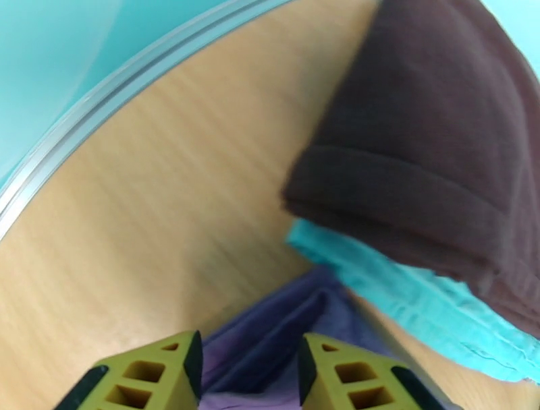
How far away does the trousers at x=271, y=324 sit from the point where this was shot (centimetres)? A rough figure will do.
approx. 12 cm
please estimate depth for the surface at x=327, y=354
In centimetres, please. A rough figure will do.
approx. 7 cm
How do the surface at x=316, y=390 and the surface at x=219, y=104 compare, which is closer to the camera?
the surface at x=316, y=390
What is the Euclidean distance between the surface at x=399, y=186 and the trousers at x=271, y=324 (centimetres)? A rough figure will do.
approx. 8 cm
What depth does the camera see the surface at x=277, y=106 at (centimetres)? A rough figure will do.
approx. 14 cm
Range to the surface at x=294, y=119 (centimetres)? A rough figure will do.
approx. 14 cm
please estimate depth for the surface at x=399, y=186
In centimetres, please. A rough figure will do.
approx. 8 cm
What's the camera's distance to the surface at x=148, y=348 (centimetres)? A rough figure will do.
approx. 7 cm
